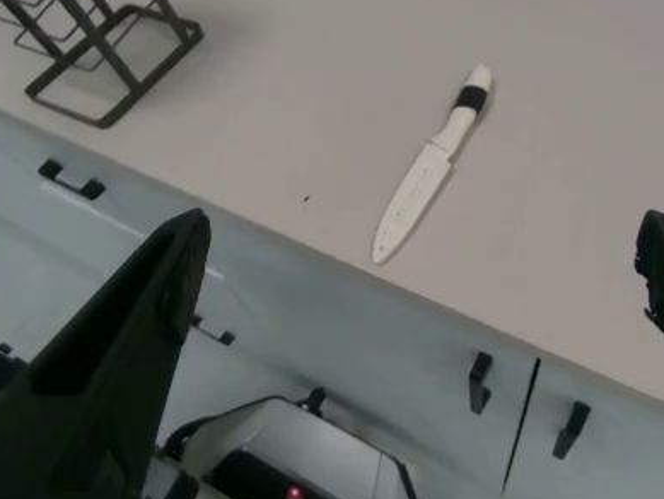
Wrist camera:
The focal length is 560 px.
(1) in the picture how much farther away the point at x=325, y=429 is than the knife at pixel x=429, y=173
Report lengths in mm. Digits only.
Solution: 496
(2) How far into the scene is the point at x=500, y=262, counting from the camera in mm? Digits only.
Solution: 376
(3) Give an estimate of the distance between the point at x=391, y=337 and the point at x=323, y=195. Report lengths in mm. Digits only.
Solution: 158
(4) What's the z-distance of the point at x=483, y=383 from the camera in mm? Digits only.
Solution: 488
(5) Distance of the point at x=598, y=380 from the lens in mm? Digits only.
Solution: 330
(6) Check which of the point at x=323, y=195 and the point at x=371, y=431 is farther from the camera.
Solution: point at x=371, y=431
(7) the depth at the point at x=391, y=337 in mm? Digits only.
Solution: 516
